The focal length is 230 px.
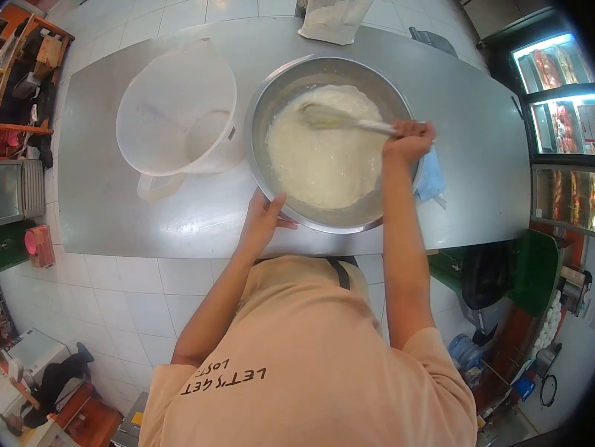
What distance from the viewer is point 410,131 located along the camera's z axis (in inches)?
14.48

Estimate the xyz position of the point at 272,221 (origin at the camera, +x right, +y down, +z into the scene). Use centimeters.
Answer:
(-4.3, -0.3, 39.0)

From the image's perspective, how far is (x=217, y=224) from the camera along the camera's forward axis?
541 mm

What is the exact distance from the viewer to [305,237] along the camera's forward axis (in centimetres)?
76.2

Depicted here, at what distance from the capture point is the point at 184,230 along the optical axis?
1.748 ft

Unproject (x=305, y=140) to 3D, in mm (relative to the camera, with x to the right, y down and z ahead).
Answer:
(21, -197, 520)

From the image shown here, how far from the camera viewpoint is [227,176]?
1.727 ft

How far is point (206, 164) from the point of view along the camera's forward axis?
1.681 feet

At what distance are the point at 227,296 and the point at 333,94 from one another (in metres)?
0.506

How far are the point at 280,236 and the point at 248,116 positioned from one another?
18.10 inches

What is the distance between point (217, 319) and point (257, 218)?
0.183 meters

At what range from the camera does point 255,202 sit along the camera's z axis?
40.1 cm

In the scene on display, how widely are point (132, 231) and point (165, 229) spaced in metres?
0.122

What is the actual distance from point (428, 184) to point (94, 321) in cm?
243.4

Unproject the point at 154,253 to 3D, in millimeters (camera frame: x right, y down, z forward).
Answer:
(-395, 83, 542)

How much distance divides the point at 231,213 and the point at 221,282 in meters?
0.220

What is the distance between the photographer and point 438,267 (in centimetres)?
108.2

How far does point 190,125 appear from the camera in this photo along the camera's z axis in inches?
18.73
